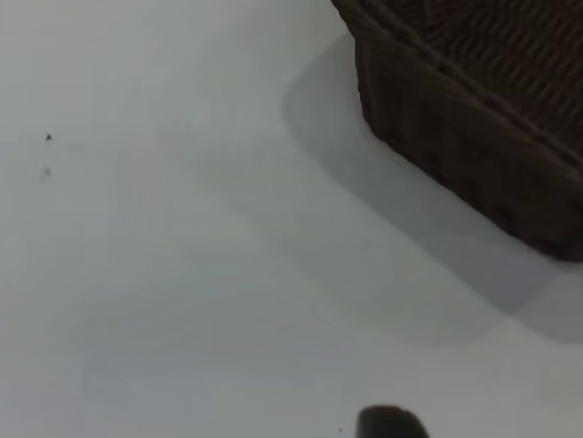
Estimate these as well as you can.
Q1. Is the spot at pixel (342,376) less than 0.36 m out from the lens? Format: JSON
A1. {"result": false}

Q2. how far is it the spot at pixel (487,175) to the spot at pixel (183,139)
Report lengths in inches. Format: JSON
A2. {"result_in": 6.0}

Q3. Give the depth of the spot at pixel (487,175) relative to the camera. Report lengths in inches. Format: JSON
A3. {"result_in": 18.0}

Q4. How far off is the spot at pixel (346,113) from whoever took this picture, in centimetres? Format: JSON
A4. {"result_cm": 52.2}

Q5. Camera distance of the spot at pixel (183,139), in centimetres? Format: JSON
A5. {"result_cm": 50.8}

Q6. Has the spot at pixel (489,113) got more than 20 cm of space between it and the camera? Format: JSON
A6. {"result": true}

